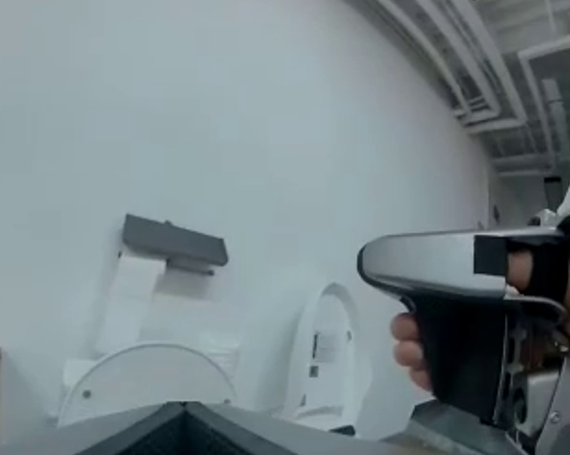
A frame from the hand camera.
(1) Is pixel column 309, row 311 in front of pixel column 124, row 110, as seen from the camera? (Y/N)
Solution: N
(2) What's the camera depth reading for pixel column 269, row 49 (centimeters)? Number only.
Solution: 102
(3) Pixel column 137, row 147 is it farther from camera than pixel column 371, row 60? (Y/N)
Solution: N
